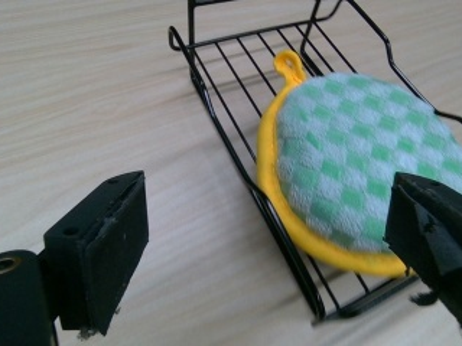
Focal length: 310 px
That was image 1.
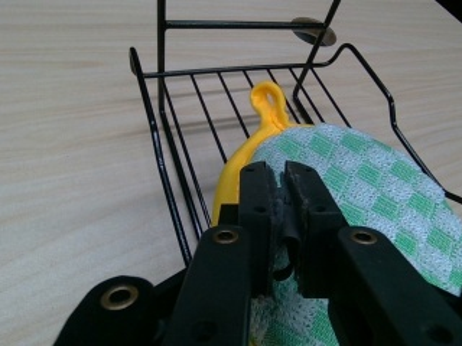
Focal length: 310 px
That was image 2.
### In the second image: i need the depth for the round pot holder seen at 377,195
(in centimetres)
About 11 cm.

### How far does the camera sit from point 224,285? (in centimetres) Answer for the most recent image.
About 6 cm.

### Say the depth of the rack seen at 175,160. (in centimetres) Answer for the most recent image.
About 19 cm.

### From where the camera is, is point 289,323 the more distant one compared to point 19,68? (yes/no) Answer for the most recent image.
No.

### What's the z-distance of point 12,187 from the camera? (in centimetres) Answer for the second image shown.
About 17 cm.

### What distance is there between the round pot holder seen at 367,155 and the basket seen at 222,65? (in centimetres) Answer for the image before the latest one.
About 16 cm.

